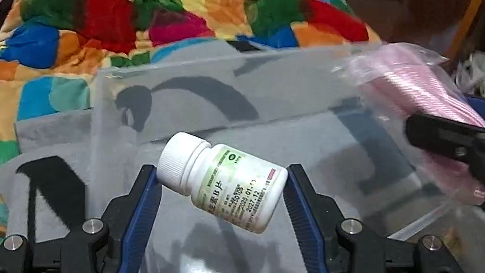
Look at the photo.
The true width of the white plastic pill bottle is 28 mm.
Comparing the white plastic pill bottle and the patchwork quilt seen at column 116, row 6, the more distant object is the patchwork quilt.
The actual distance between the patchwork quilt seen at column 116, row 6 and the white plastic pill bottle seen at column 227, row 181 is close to 556 mm.
